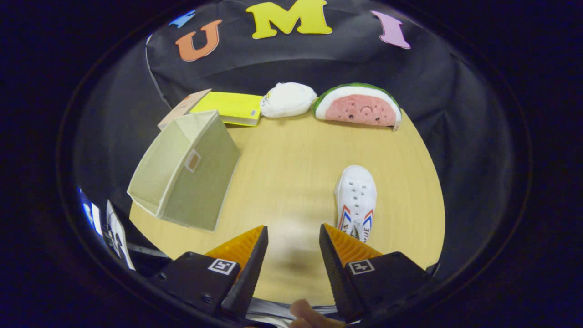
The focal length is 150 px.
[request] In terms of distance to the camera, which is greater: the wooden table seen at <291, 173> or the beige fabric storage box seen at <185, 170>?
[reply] wooden table
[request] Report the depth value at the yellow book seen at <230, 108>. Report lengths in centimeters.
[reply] 44.8
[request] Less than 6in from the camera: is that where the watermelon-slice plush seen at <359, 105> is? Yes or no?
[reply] No
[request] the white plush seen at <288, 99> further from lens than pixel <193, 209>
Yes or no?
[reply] Yes
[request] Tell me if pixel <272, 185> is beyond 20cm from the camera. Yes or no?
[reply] Yes
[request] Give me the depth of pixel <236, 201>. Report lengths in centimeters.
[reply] 30.8
